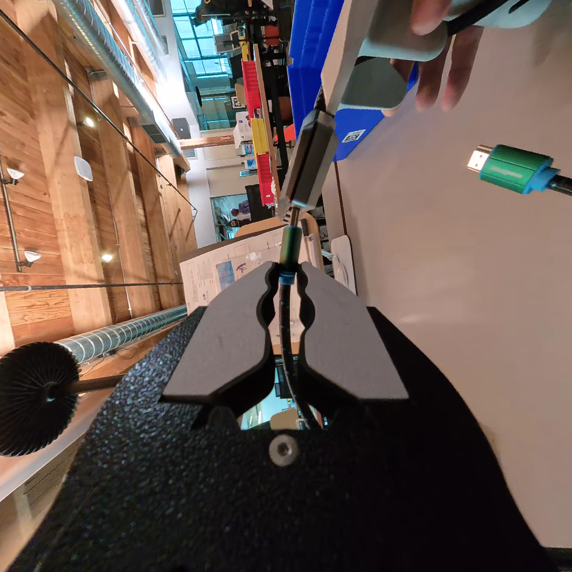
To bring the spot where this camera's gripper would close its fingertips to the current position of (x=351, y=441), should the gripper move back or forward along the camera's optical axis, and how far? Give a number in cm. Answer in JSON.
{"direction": "back", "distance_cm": 9.3}

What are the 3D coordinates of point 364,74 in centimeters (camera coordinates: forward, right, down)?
(16.9, 5.5, -14.9)

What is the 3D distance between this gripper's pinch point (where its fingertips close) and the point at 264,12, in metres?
4.071

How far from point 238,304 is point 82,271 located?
3.905 metres

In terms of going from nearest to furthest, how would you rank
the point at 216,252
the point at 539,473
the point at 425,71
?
the point at 425,71 < the point at 539,473 < the point at 216,252

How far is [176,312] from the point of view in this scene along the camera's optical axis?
172.50 inches

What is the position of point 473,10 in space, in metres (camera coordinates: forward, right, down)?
(0.138, 0.108, -0.158)

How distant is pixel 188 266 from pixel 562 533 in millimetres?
807

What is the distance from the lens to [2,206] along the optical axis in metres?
2.420

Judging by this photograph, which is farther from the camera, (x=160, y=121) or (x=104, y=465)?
(x=160, y=121)

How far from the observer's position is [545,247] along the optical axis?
0.181 metres

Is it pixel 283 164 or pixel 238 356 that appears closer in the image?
pixel 238 356

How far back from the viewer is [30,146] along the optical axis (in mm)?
2836

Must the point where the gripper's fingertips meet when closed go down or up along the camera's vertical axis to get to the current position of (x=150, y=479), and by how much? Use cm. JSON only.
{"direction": "down", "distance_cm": 4.7}

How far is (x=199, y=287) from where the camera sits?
721 millimetres

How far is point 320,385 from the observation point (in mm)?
68

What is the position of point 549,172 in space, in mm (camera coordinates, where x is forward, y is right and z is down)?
(100, 110, -47)

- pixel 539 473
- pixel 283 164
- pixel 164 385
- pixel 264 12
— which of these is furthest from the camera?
pixel 264 12

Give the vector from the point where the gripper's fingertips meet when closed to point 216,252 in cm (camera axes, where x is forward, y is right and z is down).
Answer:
(53.3, -19.5, -8.4)

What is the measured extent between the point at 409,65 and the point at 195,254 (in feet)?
2.167

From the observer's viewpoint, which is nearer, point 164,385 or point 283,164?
point 164,385

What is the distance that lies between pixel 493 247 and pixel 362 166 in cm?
31.2

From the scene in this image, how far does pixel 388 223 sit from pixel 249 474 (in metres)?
0.418

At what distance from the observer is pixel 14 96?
272.6 cm

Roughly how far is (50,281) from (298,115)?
3626mm

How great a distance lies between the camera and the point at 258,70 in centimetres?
178.5

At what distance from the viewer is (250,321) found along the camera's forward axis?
0.086 m
